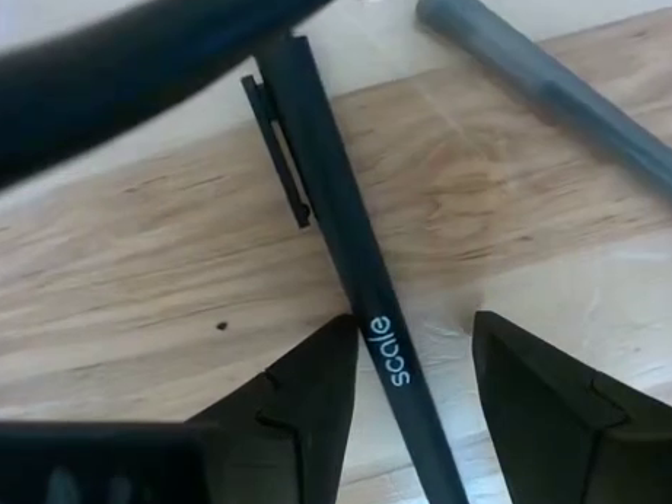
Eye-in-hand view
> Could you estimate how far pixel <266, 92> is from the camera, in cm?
About 9 cm.
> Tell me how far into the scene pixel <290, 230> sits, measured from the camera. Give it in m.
Maybe 0.10 m.
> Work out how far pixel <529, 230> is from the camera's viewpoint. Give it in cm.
About 10 cm.
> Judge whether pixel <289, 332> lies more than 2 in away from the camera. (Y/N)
Y
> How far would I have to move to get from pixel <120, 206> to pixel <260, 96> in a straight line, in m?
I'd say 0.04 m.
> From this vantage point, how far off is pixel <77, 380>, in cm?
That's 12 cm.
